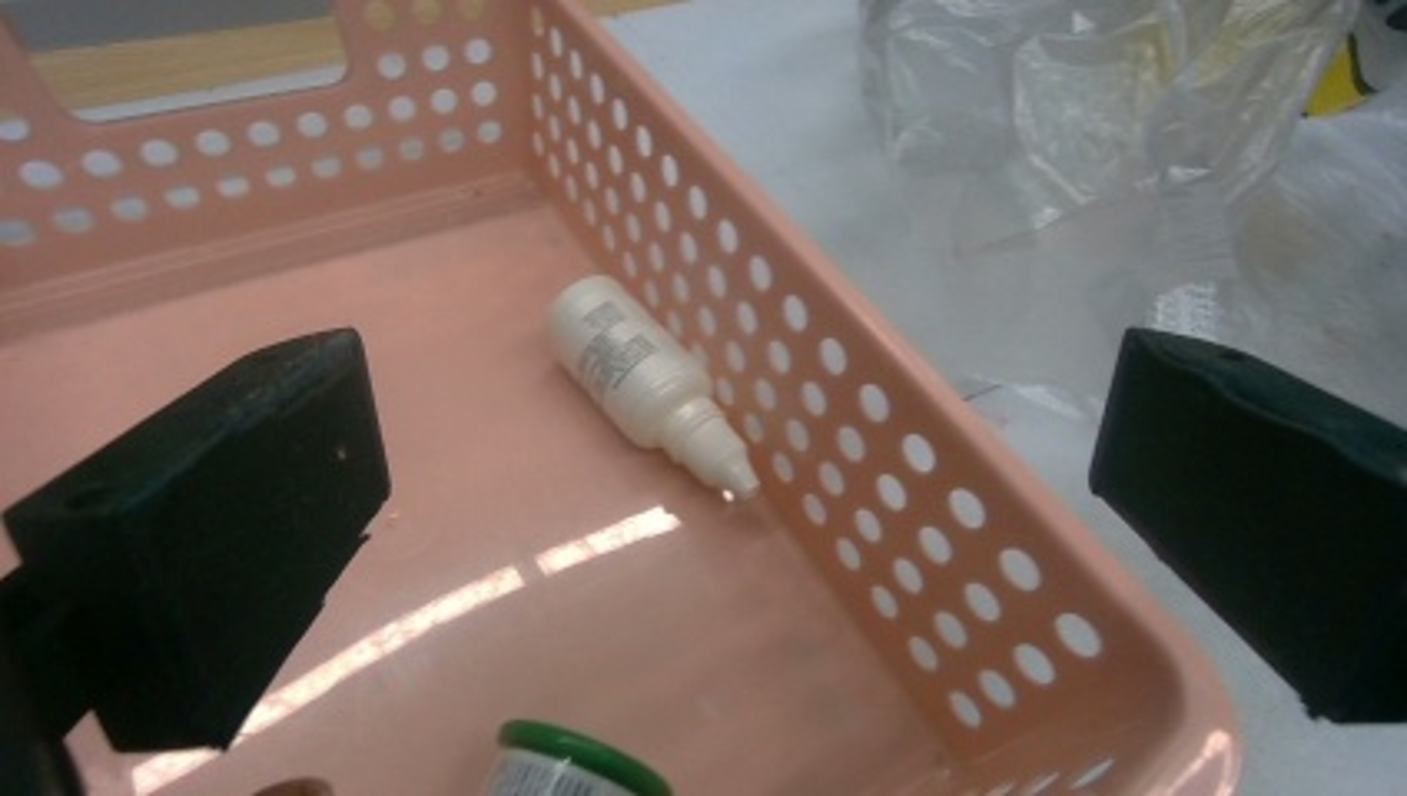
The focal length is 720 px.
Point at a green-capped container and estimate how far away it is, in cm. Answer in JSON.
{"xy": [569, 764], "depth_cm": 13.7}
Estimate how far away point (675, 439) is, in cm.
20.5
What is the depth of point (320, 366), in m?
0.073
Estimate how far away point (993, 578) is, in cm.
14.7
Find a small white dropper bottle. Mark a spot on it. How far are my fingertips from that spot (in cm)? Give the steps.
Where the fingertips would meet: at (736, 367), depth ≈ 10.8 cm
Small white dropper bottle: at (642, 373), depth ≈ 20.5 cm
Ahead = object depth − fingertip depth = 20.5 − 10.8 = 9.7 cm
Right of the fingertips ≈ -2.2 cm
Down from the fingertips ≈ -0.3 cm
Total distance = √(ahead² + right² + down²) = √(9.7² + (-2.2)² + (-0.3)²) = 10.0 cm
